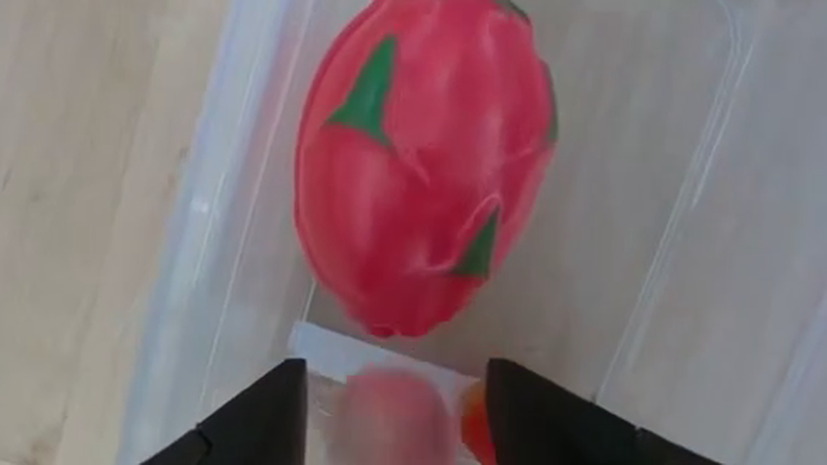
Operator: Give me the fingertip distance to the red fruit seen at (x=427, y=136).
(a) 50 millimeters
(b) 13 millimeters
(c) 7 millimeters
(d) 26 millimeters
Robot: a
